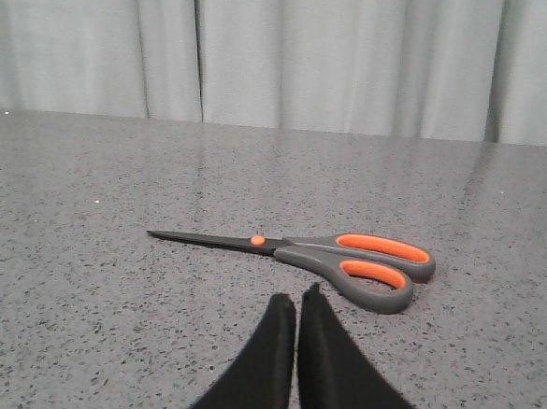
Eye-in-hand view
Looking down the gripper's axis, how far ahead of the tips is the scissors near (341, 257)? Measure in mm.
174 mm.
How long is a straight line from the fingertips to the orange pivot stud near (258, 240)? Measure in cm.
20.6 cm.
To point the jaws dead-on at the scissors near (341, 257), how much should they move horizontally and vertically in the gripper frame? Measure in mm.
31 mm to the right, then 73 mm down.
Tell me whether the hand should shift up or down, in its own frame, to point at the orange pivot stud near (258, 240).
Down.
